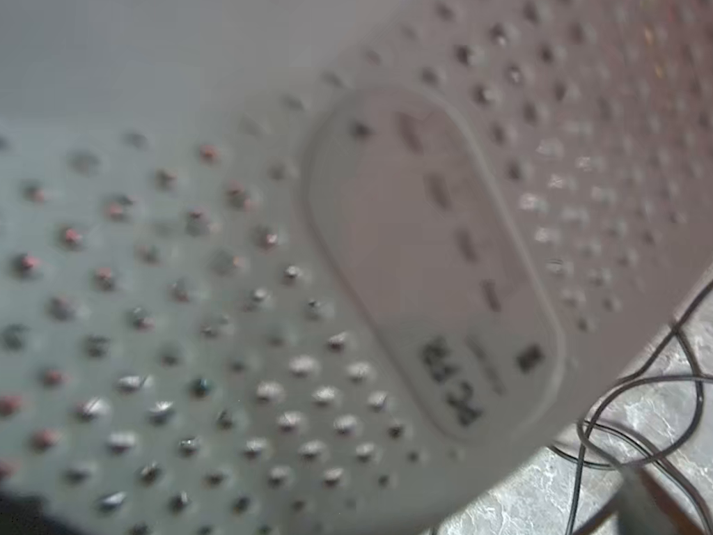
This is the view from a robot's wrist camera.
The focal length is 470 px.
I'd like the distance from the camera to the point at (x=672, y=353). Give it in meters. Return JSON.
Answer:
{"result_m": 0.268}
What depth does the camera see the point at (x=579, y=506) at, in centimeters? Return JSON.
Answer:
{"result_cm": 27.1}
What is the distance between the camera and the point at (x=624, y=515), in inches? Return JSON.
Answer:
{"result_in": 2.9}
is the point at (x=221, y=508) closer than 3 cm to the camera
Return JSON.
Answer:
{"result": false}
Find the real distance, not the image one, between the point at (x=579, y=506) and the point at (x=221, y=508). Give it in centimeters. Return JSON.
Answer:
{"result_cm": 28.2}
